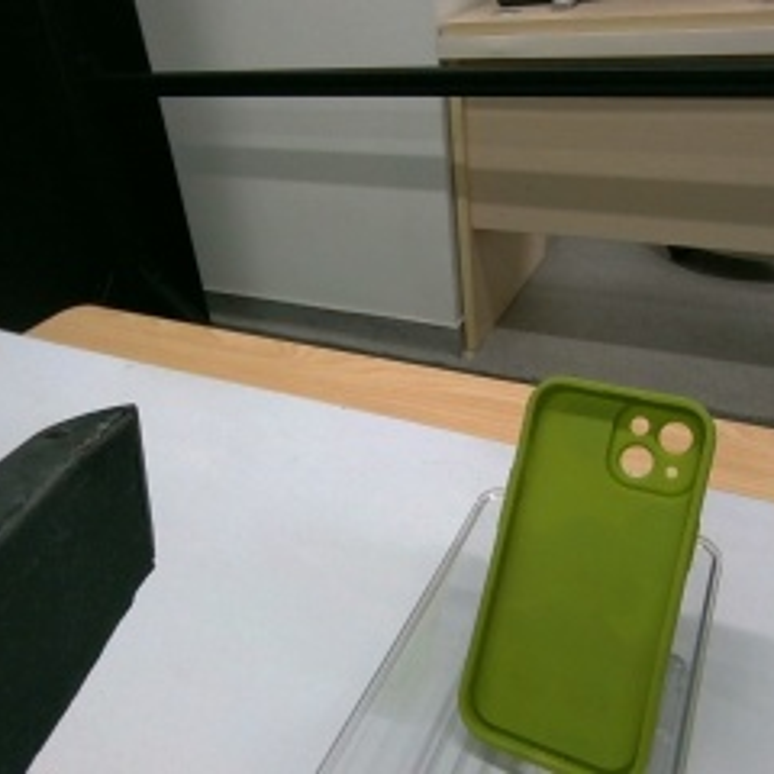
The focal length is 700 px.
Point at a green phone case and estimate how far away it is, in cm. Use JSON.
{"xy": [559, 698], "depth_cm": 27.6}
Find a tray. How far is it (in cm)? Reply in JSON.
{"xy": [401, 733], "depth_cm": 29.5}
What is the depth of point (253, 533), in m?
0.405
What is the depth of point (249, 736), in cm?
29.9
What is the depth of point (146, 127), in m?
1.444
